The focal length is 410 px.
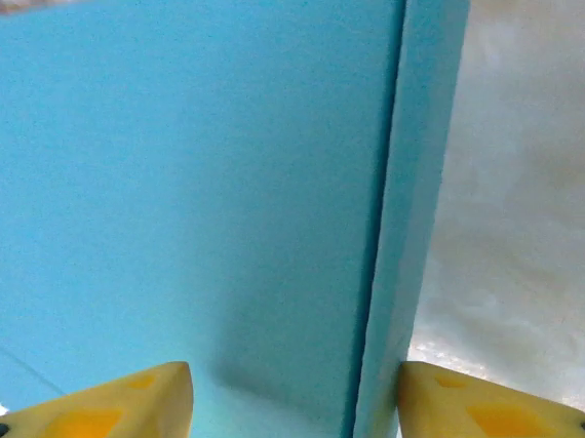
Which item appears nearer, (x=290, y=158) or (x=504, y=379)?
(x=290, y=158)

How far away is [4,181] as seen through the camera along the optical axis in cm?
14.8

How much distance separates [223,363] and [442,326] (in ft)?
0.253

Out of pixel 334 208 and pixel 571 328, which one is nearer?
pixel 334 208

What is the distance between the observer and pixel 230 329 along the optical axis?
95 millimetres

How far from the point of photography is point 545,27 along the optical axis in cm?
10.1

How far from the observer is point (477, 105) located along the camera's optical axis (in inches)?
4.57

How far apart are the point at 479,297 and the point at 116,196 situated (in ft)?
0.368

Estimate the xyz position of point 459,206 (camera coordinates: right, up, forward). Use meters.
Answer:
(0.052, 0.004, 0.125)

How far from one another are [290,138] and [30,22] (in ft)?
0.327

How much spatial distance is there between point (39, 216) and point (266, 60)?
10.4 centimetres

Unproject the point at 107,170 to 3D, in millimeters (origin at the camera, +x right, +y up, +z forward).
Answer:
(-52, 14, 113)

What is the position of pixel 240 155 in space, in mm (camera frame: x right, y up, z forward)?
(-11, 13, 86)

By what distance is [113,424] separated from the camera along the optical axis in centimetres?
6.9

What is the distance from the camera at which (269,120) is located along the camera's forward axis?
0.081m

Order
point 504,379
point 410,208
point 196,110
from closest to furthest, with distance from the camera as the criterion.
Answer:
point 410,208, point 196,110, point 504,379

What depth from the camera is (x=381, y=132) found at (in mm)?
69

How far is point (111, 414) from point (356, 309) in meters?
0.048

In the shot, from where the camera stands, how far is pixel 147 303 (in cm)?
11.2

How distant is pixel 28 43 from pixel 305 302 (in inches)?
4.63

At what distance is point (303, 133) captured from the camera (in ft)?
0.253

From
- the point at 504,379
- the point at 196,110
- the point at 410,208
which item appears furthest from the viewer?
the point at 504,379

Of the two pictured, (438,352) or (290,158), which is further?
(438,352)
